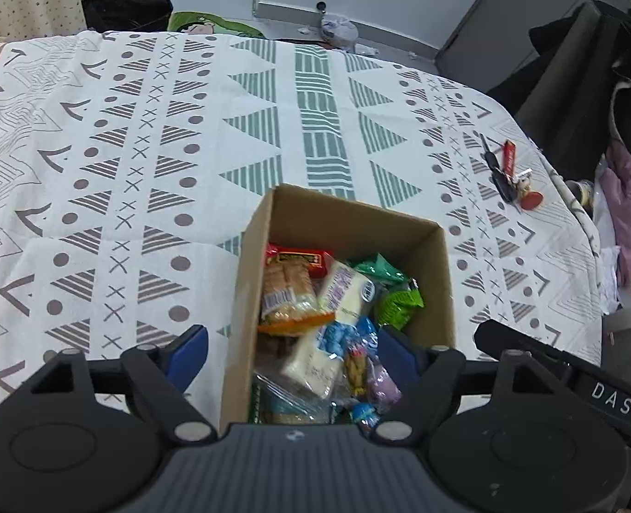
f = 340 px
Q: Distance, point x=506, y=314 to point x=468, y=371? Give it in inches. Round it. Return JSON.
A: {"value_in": 15}
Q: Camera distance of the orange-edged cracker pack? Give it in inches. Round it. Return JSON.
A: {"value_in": 9}
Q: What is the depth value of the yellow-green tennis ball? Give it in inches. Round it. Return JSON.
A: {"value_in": null}
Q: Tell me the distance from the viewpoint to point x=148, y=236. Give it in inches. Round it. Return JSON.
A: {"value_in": 12}
